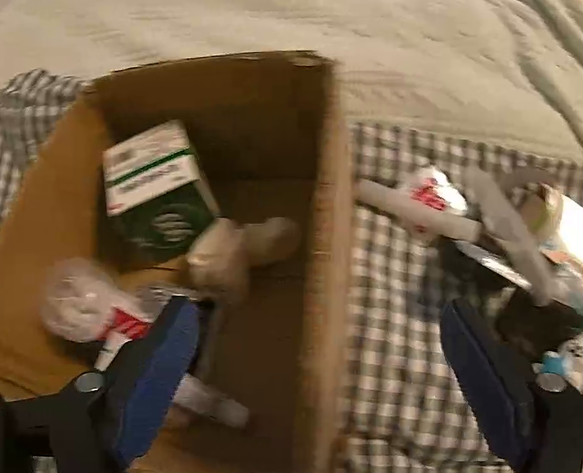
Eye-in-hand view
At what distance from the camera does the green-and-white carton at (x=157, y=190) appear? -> 11.4 inches
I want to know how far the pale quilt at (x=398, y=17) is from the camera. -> 19.1 inches
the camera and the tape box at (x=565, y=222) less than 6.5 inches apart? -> Nope
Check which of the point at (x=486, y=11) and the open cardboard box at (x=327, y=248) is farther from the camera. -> The point at (x=486, y=11)
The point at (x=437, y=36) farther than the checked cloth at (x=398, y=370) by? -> 7.0 inches
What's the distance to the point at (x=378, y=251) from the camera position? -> 14.0 inches
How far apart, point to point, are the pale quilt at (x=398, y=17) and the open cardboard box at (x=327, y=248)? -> 17.9 inches
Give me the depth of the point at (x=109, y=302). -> 10.7 inches
